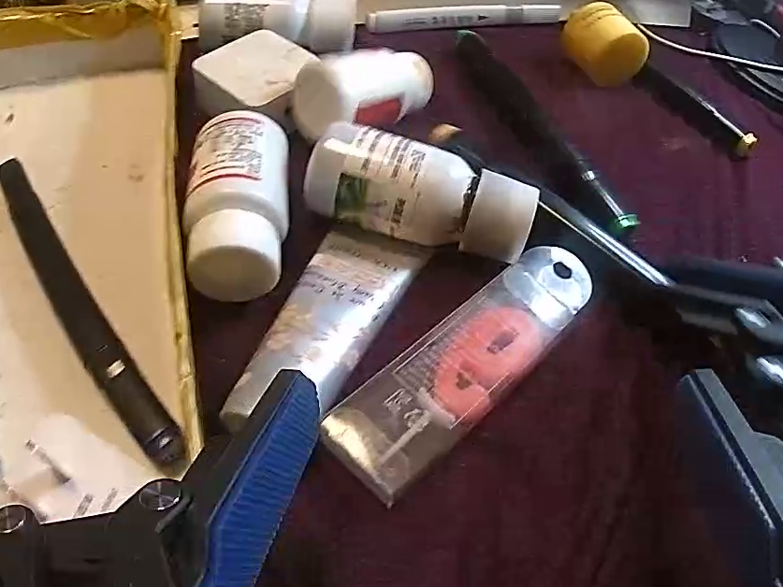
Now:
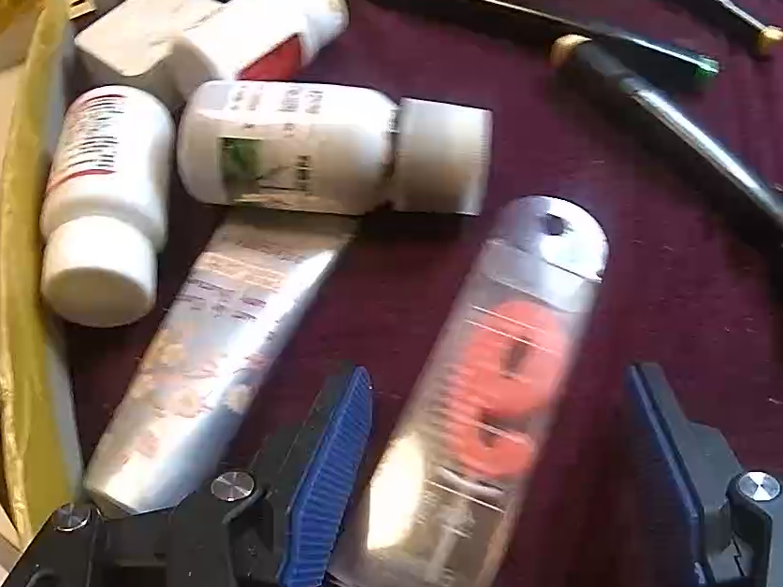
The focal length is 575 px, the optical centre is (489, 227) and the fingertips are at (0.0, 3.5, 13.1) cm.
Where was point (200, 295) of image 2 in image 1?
[320, 283]
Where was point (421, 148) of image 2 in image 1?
[487, 208]
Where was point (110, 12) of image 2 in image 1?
[224, 46]
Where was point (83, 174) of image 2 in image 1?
[236, 176]
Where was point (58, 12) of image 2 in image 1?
[176, 34]
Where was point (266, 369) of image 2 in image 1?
[368, 342]
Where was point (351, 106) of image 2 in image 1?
[442, 166]
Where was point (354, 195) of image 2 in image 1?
[432, 233]
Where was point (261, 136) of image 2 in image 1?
[373, 177]
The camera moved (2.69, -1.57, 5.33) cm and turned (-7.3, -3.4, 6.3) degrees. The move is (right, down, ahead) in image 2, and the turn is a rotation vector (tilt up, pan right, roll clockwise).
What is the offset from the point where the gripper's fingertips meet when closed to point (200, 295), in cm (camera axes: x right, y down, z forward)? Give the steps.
Same point in image 1: (320, 283)
Lens distortion: too large to triangulate
Depth ≈ 12.4 cm
Right of the camera ≈ -6.9 cm
Down from the camera ≈ 1.6 cm
From the fingertips = (right, down, depth) - fingertips = (-6.9, 1.6, 12.4) - (0.0, 3.5, 13.1) = (-6.9, -1.9, -0.7) cm
Would the fingertips close on that exact spot? no
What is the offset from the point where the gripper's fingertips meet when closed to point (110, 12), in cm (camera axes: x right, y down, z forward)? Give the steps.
Same point in image 1: (224, 46)
Lens distortion: too large to triangulate
Depth ≈ 17.0 cm
Right of the camera ≈ -14.2 cm
Down from the camera ≈ -8.0 cm
From the fingertips = (right, down, depth) - fingertips = (-14.2, -8.0, 17.0) - (0.0, 3.5, 13.1) = (-14.2, -11.5, 3.9) cm
Would the fingertips close on that exact spot? no
